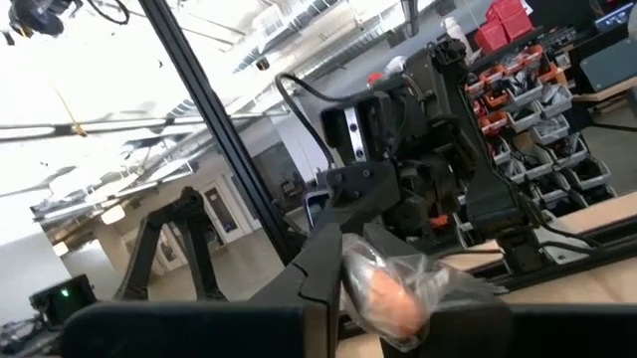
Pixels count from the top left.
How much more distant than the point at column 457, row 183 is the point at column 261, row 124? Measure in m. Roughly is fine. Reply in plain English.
Measured from the camera, the point at column 261, row 124 sits behind the point at column 457, row 183 by 4.7 m.
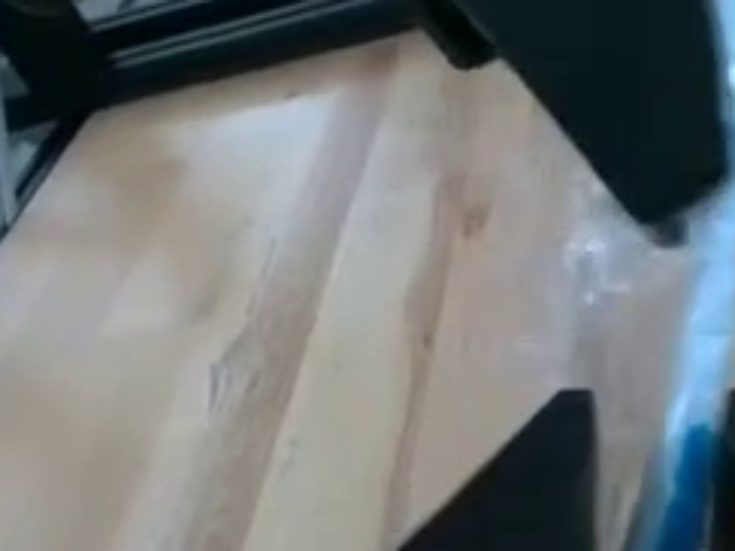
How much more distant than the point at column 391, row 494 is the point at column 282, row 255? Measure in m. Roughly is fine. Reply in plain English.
Measured from the camera, the point at column 282, row 255 sits behind the point at column 391, row 494 by 0.1 m.
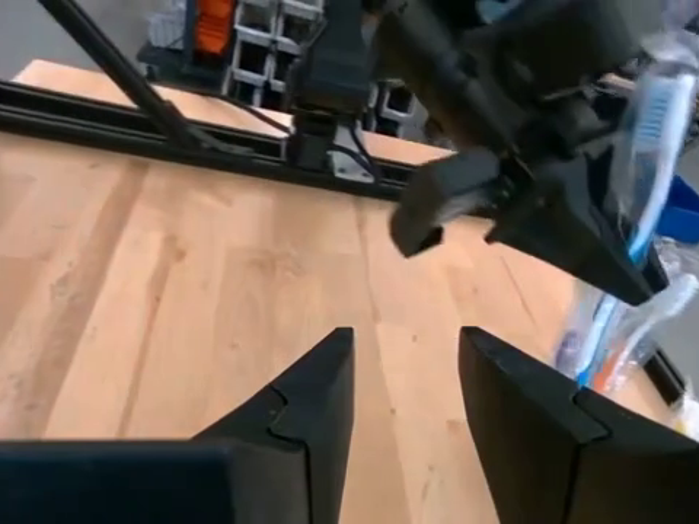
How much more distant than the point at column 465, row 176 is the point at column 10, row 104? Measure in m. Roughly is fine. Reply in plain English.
Measured from the camera, the point at column 10, row 104 sits behind the point at column 465, row 176 by 0.3 m.
